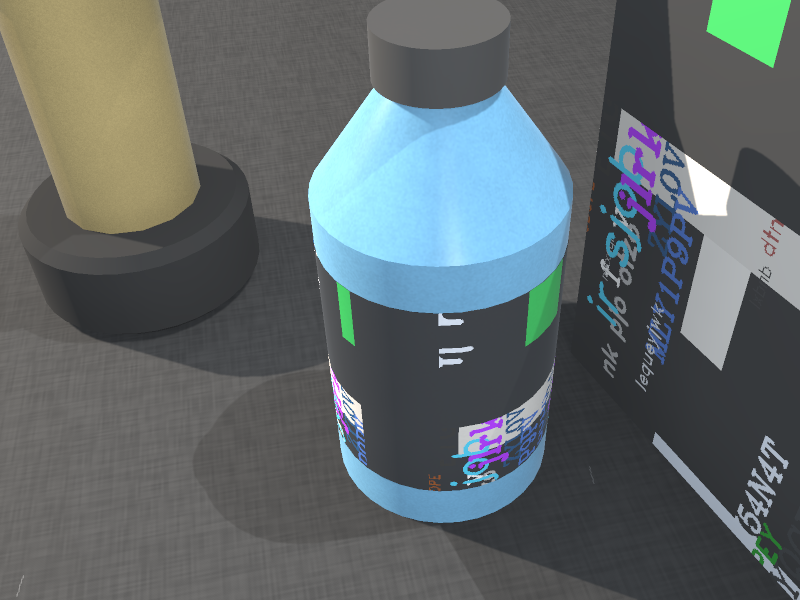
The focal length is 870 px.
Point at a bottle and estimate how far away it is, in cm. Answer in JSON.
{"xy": [441, 267], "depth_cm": 18.4}
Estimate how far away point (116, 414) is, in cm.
28.2
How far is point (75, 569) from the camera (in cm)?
23.9
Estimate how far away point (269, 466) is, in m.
0.26
